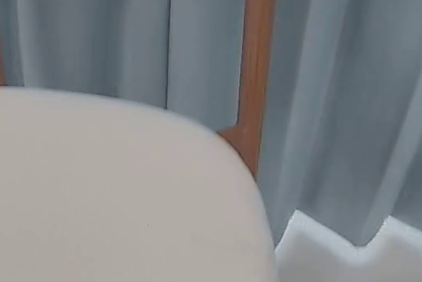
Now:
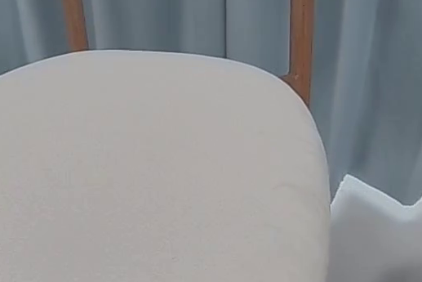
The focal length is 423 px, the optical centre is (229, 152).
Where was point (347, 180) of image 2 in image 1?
[296, 217]
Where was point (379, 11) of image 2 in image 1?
[342, 43]
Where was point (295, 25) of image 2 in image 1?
[249, 69]
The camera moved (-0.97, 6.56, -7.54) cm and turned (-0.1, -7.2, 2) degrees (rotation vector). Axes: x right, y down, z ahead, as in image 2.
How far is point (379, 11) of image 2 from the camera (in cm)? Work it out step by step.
Same point in image 1: (342, 43)
Lens distortion: too large to triangulate
Depth by eye ≈ 71.9 cm
